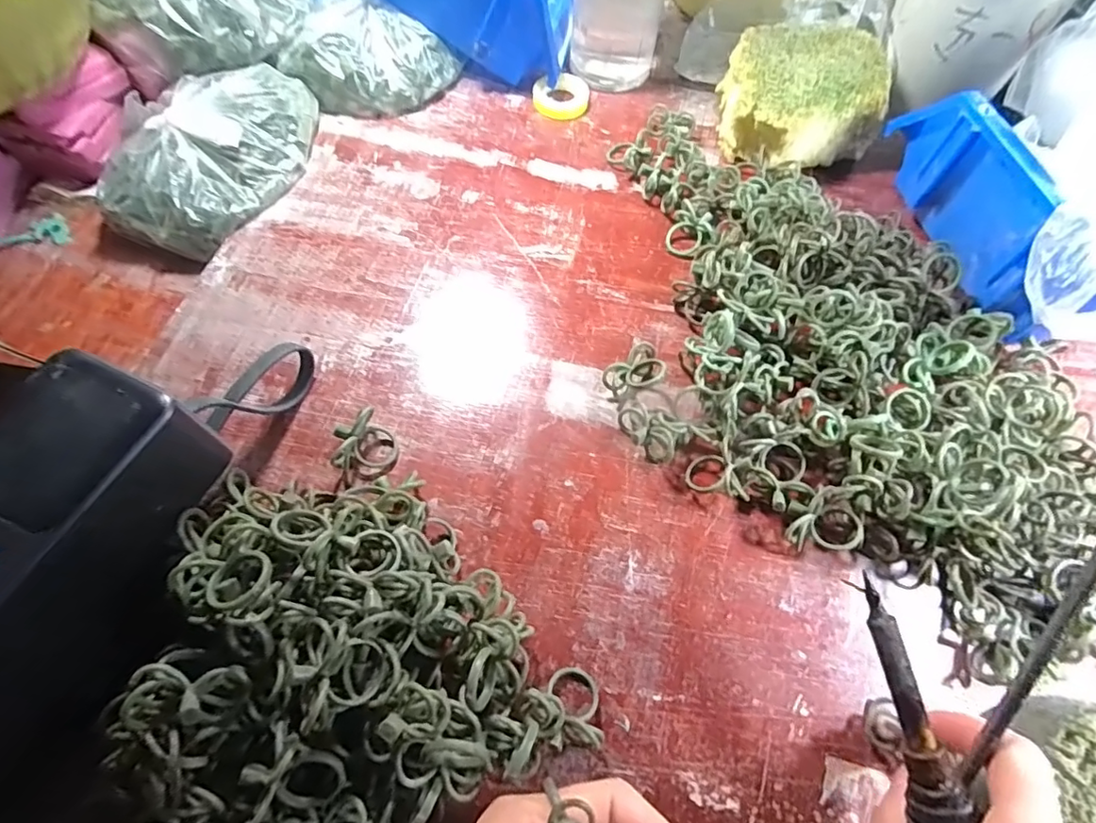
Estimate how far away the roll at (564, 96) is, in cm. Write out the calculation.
Endpoints: (532, 96), (590, 96)
Physical span ≈ 4.4 cm
Span in the image = 590 − 532 = 58 px
Focal length ≈ 550 px
Depth = focal length × physical span ÷ span in the image = 550 × 4.4 ÷ 58 = 41.7 cm
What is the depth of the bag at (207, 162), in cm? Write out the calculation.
Endpoints: (105, 164), (307, 162)
Physical span ≈ 13.4 cm
Span in the image = √((307 − 105)² + (164 − 162)²) = 202 px
Depth = focal length × physical span ÷ span in the image = 550 × 13.4 ÷ 202 = 36.5 cm
